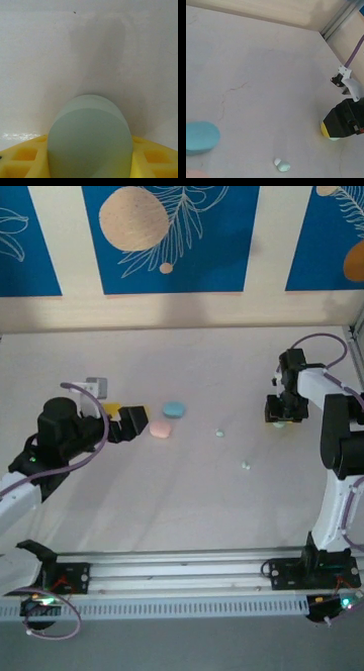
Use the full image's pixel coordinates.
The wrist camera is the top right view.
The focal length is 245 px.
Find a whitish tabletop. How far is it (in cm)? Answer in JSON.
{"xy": [242, 66], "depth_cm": 50.1}
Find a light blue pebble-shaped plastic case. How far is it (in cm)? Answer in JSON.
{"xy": [196, 137], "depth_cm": 32.1}
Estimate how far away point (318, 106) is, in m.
0.572
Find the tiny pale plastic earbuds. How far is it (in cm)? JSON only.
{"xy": [283, 165], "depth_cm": 39.2}
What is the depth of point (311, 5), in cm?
74.8
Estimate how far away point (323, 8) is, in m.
0.792
